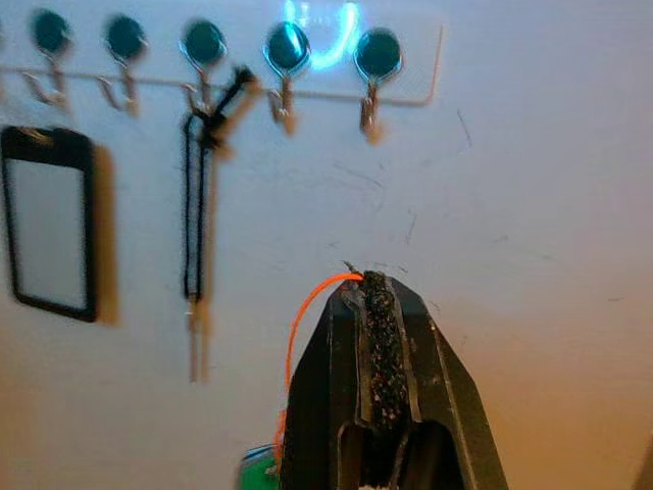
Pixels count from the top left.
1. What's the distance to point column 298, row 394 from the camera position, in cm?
About 7.3 centimetres
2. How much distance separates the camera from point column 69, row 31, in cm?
About 20.4 centimetres
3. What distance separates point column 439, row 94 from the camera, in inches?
About 6.8 inches
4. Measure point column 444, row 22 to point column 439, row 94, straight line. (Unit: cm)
About 2.8 centimetres
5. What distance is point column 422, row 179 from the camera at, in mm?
About 181 millimetres
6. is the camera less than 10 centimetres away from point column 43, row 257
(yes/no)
No
